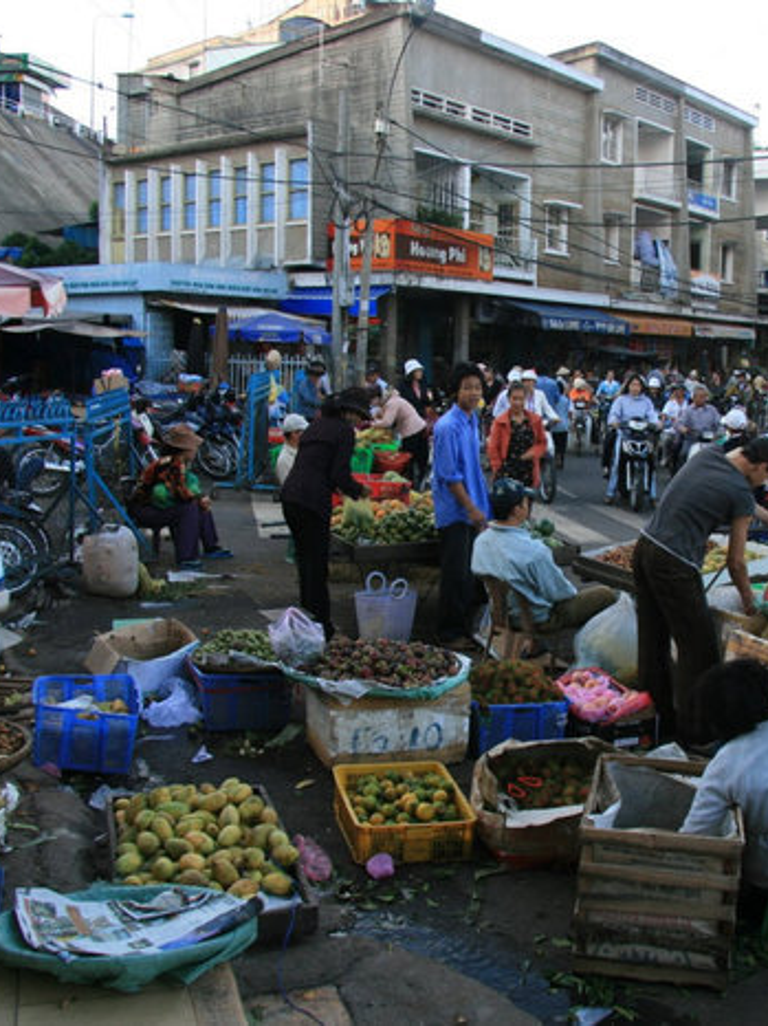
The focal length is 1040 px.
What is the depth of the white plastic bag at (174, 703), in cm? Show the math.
Edge pixels: (141, 713), (200, 713)
Actual span ≈ 34.5 cm
Apparent span = 200 - 141 = 59 px
Depth = focal length · actual span / apparent span = 1040 · 34.5 / 59 = 608.1 cm
